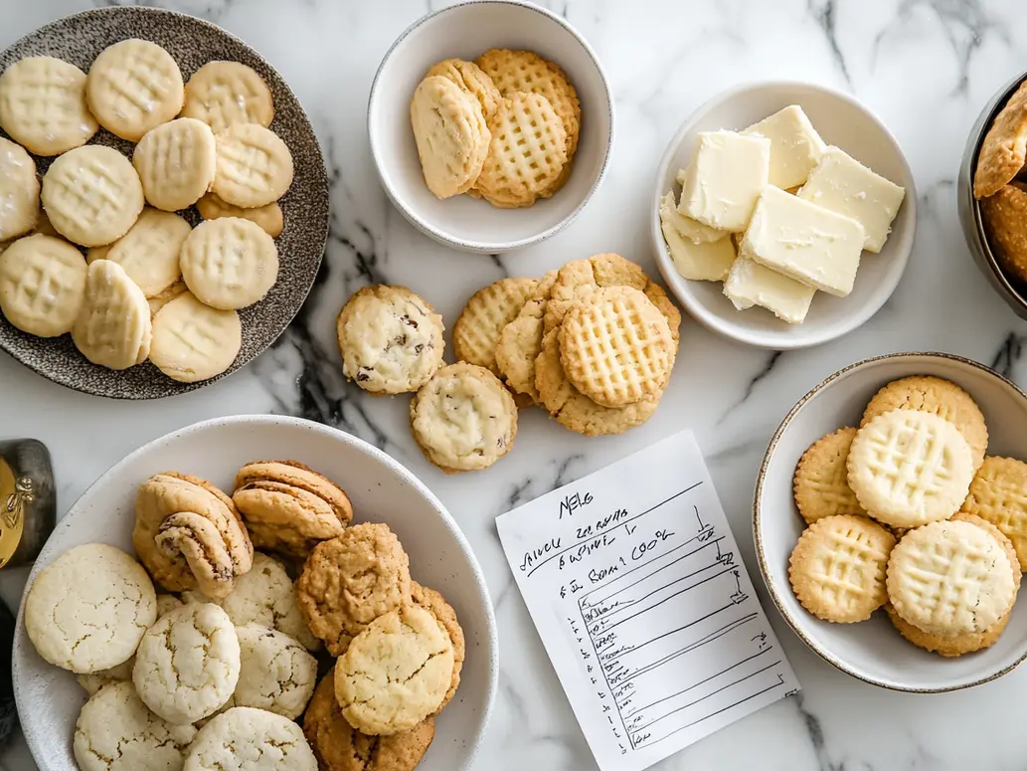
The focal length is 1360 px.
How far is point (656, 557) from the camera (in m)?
0.671
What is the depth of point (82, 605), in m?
0.596
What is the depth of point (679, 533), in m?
0.672
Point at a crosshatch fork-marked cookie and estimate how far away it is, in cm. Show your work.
Location: (952, 576)
Endpoints: (887, 582), (1020, 570)
Size in the image = √((1020 − 887)² + (582 − 570)²) = 134 px
Actual size ≈ 6.1 cm
Distance from the camera = focal length × actual size ÷ size in the image = 1360 × 6.1 ÷ 134 = 61.9 cm
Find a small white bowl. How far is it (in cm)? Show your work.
Location: (877, 633)
Endpoints: (886, 356), (941, 689)
Size in the image = √((941 − 886)² + (689 − 356)²) = 338 px
Actual size ≈ 16.1 cm
Distance from the camera = focal length × actual size ÷ size in the image = 1360 × 16.1 ÷ 338 = 64.8 cm
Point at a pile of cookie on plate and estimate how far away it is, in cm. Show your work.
Location: (920, 519)
Endpoints: (807, 450), (1020, 584)
Size in the image = √((1020 − 807)² + (584 − 450)²) = 252 px
Actual size ≈ 11.8 cm
Distance from the camera = focal length × actual size ÷ size in the image = 1360 × 11.8 ÷ 252 = 63.7 cm
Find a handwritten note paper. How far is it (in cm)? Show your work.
Location: (644, 605)
Endpoints: (599, 472), (692, 741)
Size in the image = √((692 − 599)² + (741 − 472)²) = 285 px
Actual size ≈ 14.1 cm
Distance from the camera = focal length × actual size ÷ size in the image = 1360 × 14.1 ÷ 285 = 67.3 cm
